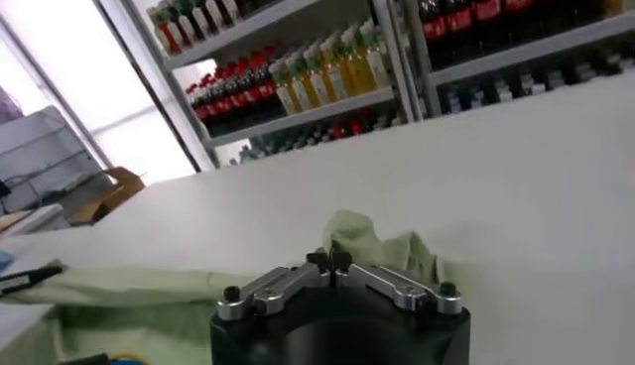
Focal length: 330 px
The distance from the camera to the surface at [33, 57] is 2.50 m.
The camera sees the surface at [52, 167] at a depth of 2.74 m.
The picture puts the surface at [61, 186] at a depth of 2.78 m.
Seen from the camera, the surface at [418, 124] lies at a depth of 0.55 m.
